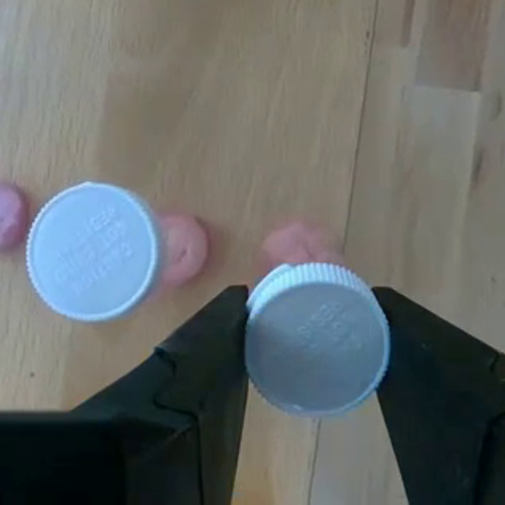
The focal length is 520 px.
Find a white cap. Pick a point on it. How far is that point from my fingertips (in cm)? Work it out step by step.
Where the fingertips would meet: pixel (318, 312), depth ≈ 11.0 cm
White cap: pixel (319, 340), depth ≈ 8.7 cm
Ahead = object depth - fingertip depth = 8.7 - 11.0 = -2.3 cm
Right of the fingertips ≈ -0.2 cm
Down from the fingertips ≈ 0.1 cm
Straight-line distance = √(ahead² + right² + down²) = √((-2.3)² + (-0.2)² + 0.1²) = 2.3 cm
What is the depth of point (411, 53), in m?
0.30
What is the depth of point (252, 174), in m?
0.15
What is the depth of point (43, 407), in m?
0.16
